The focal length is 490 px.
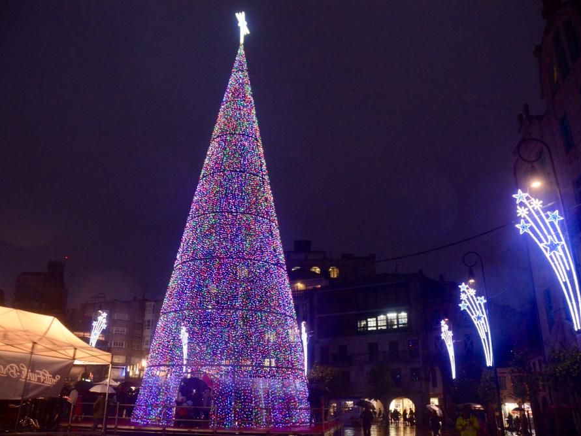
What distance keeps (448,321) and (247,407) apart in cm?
3308

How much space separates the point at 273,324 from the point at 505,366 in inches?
1279

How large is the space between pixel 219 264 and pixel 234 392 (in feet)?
14.1

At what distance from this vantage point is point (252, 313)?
16750 millimetres

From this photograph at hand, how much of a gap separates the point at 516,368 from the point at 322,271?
52641 mm

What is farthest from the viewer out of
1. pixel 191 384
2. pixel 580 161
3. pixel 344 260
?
pixel 344 260

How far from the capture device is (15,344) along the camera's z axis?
9695mm

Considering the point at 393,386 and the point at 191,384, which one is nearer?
the point at 191,384

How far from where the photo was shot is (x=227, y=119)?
63.2ft

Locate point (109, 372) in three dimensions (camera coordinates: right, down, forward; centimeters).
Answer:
(-413, 352, 1110)

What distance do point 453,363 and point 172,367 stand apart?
81.1ft

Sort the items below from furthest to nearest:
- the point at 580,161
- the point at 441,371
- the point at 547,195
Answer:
the point at 441,371, the point at 547,195, the point at 580,161

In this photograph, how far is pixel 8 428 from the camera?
36.9ft

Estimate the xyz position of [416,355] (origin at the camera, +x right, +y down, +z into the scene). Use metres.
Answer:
(13.00, 14.15, 50.55)

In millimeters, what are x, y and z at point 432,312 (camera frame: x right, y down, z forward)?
(14883, 9906, 51259)

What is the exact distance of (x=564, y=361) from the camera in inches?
666

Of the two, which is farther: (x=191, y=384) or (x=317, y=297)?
(x=317, y=297)

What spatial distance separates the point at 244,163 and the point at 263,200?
5.31ft

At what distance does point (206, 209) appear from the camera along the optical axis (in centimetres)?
1788

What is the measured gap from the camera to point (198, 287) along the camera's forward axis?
670 inches

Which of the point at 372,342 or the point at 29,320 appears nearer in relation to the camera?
the point at 29,320

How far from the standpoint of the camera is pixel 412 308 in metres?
52.1

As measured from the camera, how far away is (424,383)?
160 ft
